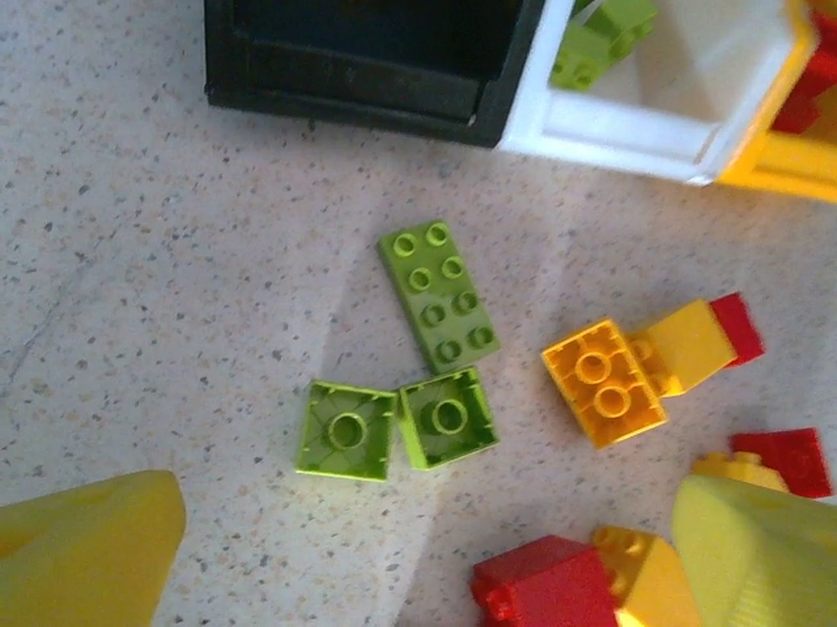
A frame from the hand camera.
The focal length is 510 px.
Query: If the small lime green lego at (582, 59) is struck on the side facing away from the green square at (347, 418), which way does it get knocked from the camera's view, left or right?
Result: left
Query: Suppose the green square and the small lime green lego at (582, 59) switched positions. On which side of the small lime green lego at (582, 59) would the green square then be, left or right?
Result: right
